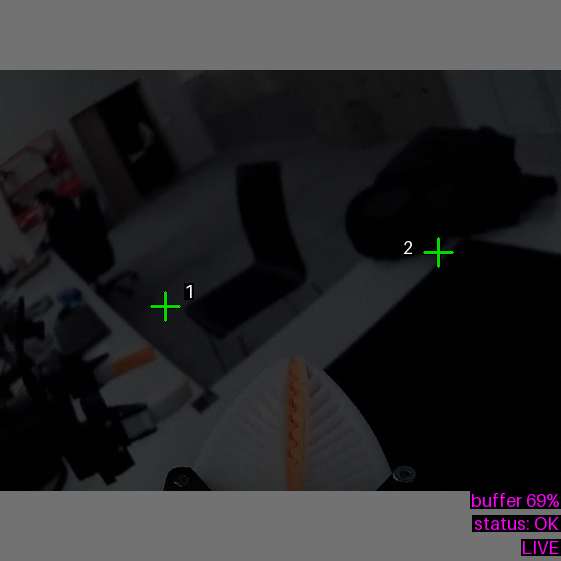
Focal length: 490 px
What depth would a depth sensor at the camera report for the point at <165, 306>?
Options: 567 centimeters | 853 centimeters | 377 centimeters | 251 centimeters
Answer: 377 centimeters
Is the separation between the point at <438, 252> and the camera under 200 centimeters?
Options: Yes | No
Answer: Yes
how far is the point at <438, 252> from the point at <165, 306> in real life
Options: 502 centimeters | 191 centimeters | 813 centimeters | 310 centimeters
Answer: 310 centimeters
